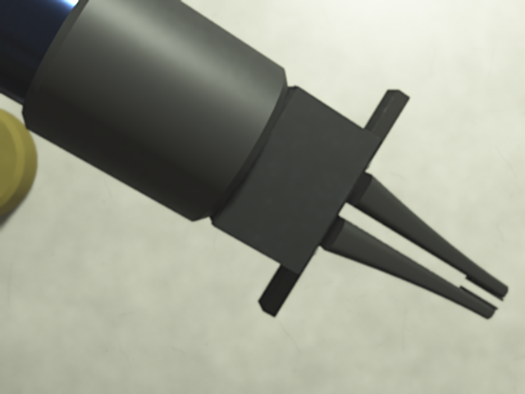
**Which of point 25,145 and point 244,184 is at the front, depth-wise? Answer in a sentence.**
Comparing point 25,145 with point 244,184, the nearer to the camera is point 244,184.

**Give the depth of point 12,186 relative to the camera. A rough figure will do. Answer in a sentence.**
Point 12,186 sits 44 centimetres from the camera.

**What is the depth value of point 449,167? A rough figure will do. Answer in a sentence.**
Relative to the camera, point 449,167 sits at a depth of 48 centimetres.

